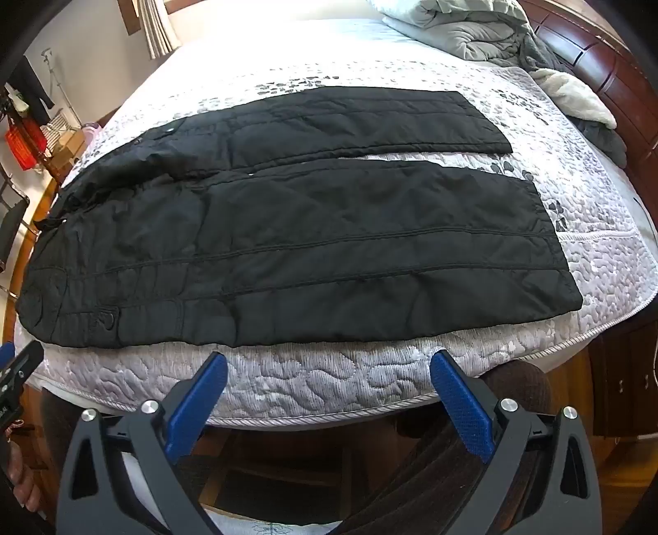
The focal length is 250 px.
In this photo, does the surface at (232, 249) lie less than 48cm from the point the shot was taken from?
yep
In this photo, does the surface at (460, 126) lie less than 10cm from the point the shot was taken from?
nope
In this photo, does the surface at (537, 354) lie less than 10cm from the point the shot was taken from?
nope
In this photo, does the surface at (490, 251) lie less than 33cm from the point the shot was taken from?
yep
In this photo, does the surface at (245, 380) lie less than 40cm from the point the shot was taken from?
yep
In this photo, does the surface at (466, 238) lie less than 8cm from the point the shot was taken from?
nope
